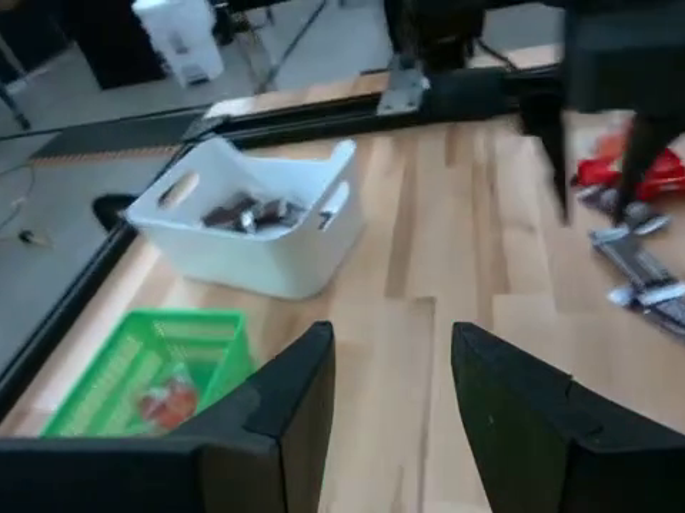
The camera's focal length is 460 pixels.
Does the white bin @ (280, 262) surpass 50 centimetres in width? No
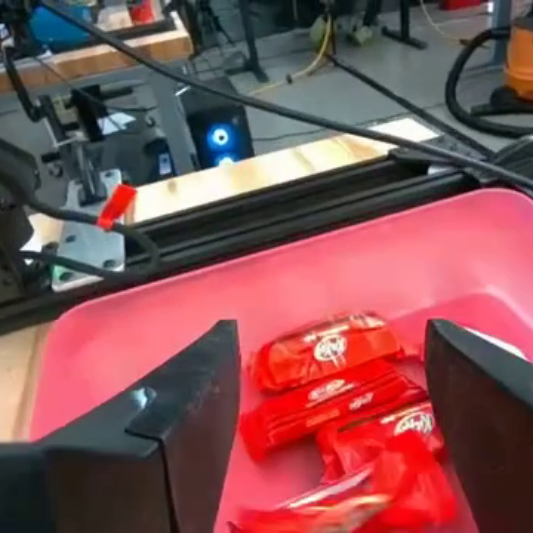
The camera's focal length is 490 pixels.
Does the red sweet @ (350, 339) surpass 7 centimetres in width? No
